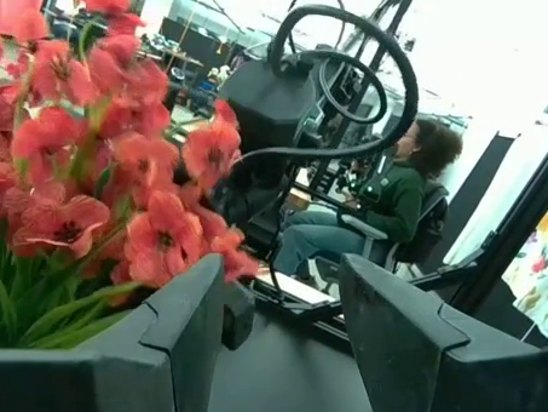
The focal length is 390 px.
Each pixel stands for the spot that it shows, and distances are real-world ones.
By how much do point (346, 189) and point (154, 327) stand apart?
2.215 metres

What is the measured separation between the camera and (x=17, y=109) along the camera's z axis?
0.172 metres

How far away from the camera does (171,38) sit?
4.998 metres

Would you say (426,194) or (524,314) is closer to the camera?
(426,194)

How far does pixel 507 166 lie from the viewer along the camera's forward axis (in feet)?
12.259

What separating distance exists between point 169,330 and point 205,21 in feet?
18.097

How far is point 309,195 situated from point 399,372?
6.394ft

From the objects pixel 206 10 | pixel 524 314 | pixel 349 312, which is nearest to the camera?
pixel 349 312

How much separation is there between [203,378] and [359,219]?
2.110 meters

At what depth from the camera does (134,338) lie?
60 millimetres

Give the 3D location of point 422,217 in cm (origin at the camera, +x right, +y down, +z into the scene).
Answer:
(82.0, 6.4, 221.9)

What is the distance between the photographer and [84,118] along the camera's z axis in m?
0.179

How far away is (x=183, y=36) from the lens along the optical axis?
4.989 metres

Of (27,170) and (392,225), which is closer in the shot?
(27,170)

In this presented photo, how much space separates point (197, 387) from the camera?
0.237ft

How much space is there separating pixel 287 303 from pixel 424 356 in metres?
0.672

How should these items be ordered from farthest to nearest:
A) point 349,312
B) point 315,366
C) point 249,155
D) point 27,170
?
1. point 315,366
2. point 249,155
3. point 27,170
4. point 349,312

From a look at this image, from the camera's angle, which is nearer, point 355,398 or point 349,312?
point 349,312

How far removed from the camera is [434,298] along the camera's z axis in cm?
7.7

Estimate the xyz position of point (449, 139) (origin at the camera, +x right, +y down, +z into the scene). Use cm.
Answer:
(93.1, -35.1, 213.8)

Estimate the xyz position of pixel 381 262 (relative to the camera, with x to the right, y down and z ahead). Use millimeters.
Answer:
(596, 313, 2220)

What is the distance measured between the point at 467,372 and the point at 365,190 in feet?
7.097

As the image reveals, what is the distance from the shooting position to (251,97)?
9.97 inches
